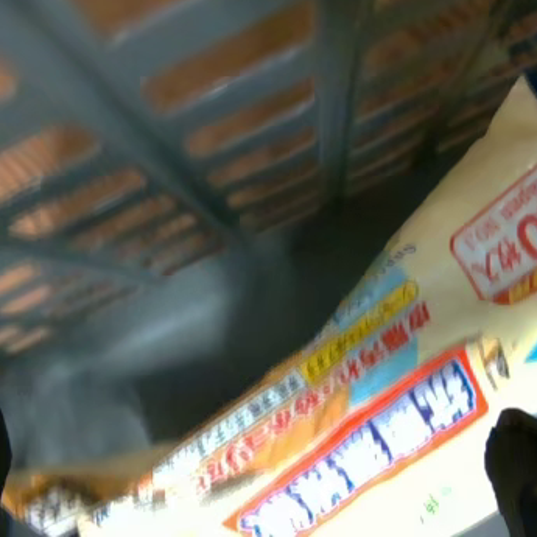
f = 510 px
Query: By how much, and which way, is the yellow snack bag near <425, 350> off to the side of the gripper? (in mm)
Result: right 51
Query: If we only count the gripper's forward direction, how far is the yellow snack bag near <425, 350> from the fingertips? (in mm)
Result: 42
